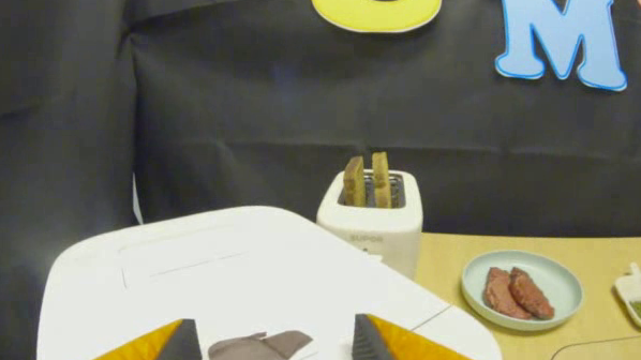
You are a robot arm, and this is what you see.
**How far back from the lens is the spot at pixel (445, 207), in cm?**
75.7 cm.

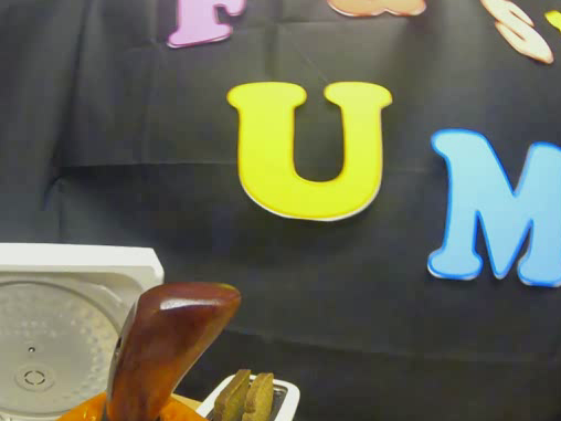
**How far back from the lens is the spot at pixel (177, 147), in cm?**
80.6 cm.

